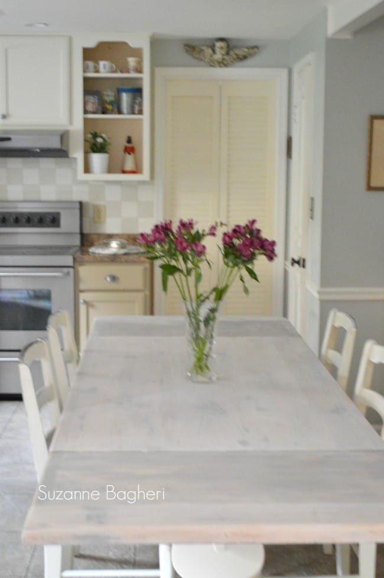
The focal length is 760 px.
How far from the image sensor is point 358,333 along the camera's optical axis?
4.03 metres

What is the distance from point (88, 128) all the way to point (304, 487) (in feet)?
12.3

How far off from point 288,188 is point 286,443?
10.8 ft

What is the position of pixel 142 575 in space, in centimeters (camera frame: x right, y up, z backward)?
(-16, -95, -253)

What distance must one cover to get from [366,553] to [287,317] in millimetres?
3061

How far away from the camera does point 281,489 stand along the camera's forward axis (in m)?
1.63

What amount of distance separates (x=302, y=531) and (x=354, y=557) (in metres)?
1.44

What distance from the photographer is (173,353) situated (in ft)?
9.36

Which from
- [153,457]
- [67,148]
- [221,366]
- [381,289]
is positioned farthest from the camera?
[67,148]

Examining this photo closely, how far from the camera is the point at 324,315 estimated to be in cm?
400

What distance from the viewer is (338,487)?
164 cm

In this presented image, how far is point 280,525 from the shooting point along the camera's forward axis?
1.48m

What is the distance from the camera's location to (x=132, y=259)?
15.2ft

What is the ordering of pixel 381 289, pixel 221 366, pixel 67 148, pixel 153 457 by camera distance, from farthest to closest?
pixel 67 148 → pixel 381 289 → pixel 221 366 → pixel 153 457

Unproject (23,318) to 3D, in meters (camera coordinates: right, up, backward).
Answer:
(-1.02, -0.18, -4.61)

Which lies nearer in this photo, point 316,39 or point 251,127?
point 316,39

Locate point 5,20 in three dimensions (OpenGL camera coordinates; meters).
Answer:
(-1.05, 1.51, -4.29)

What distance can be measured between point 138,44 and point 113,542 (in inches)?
148

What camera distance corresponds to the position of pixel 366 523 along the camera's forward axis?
1.49m

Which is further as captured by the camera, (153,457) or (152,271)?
(152,271)

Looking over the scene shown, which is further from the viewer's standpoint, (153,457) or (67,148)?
(67,148)

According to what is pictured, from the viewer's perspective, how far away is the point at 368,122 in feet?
12.8

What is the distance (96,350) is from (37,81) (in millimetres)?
2419
